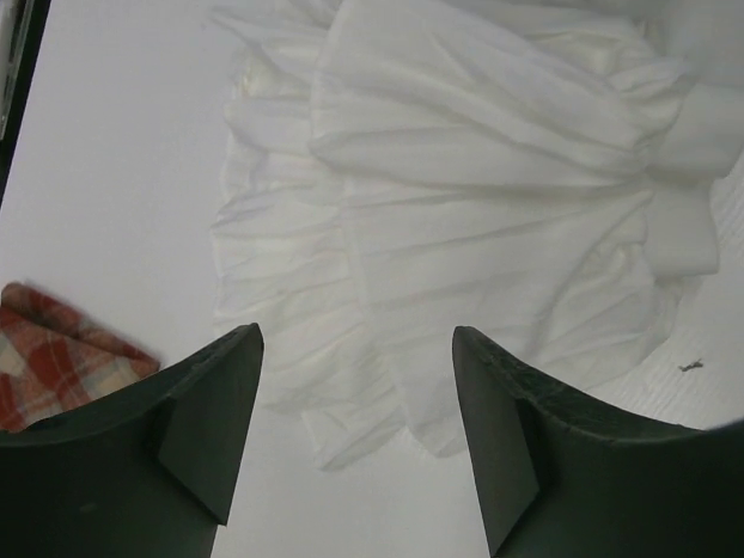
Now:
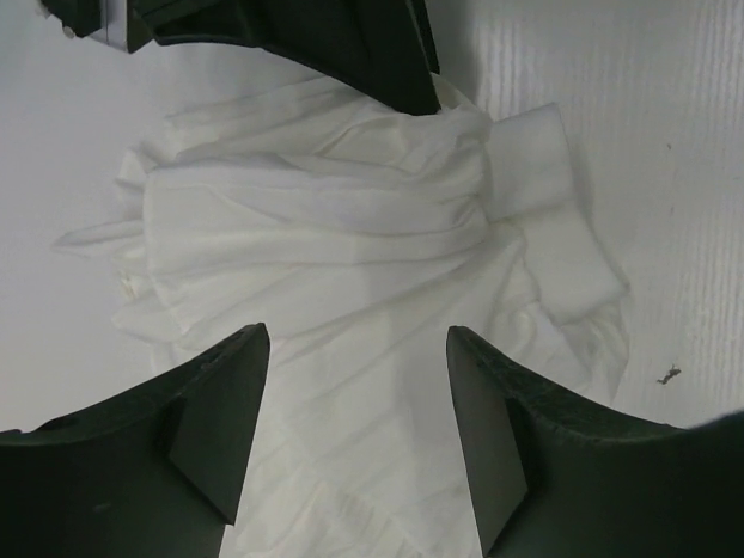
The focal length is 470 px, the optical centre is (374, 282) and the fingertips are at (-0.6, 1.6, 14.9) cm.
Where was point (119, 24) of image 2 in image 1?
out of view
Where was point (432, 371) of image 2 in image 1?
[518, 270]
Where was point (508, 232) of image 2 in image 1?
[647, 181]
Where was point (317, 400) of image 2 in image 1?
[402, 251]
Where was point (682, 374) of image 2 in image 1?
[702, 369]
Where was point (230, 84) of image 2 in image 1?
out of view
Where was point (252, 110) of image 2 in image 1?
out of view
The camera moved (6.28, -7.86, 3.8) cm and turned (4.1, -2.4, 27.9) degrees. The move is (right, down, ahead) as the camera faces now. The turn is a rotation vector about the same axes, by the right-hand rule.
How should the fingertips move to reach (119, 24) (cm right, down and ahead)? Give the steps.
Match in image 1: out of view, so can't triangulate
Depth by eye ≈ 21.6 cm
Right of the camera ≈ -11.9 cm
Down from the camera ≈ -12.1 cm
From the fingertips = (right, down, depth) − fingertips = (-11.9, -12.1, 21.6) − (-0.6, 1.6, 14.9) = (-11.3, -13.7, 6.7) cm
Between the fingers? no
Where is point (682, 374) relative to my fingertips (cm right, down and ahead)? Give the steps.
Match in image 1: (702, 369)
Lens distortion: small
Without the rotation = (702, 369) rotated by (-4.1, 2.4, -27.9) degrees = (744, 231)
Disparity in y = 231 − 374 = -143 px
Pixels from centre = 231 − 282 = -51 px
Depth = (focal length × move down − pixels from centre × move ahead) ÷ disparity = (470 × (-7.86) − (-51) × 3.8) ÷ (-143) = (-3694.2 − (-193.8)) ÷ (-143) = -3500.4 ÷ (-143) = 24.5 cm
Right of the camera ≈ 16.3 cm
Down from the camera ≈ 4.9 cm
From the fingertips = (right, down, depth) − fingertips = (16.3, 4.9, 24.5) − (-0.6, 1.6, 14.9) = (16.9, 3.3, 9.6) cm
Between the fingers? no
